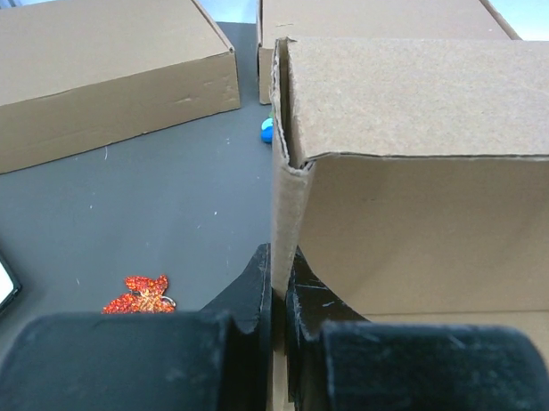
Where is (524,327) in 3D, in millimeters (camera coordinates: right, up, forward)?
(160, -78, 218)

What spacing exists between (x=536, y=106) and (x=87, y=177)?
323mm

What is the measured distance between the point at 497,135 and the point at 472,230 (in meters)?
0.108

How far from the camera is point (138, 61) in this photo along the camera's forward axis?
31.3cm

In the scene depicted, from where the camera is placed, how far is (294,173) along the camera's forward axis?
6.9 centimetres

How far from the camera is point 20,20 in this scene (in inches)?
13.95

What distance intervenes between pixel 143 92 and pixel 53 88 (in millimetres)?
70

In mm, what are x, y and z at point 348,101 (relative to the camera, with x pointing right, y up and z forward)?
(18, 25, 83)

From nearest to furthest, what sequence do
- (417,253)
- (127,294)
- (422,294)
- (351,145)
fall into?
(351,145), (417,253), (422,294), (127,294)

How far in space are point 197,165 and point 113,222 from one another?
88mm

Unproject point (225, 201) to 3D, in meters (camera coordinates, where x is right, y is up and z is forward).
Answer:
(-0.042, 0.003, 0.296)

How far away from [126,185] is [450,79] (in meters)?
0.278

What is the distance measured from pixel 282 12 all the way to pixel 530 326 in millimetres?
359

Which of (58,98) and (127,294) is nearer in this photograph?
(127,294)

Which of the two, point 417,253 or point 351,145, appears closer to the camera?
point 351,145

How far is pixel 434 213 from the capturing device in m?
0.161

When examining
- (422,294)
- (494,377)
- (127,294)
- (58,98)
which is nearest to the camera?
(494,377)

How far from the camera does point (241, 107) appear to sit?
0.372 meters

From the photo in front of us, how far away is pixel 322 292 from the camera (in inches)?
3.67

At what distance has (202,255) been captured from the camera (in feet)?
0.868

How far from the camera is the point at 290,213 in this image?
0.075m

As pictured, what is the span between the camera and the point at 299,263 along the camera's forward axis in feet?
0.384

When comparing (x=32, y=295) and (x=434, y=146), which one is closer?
(x=434, y=146)
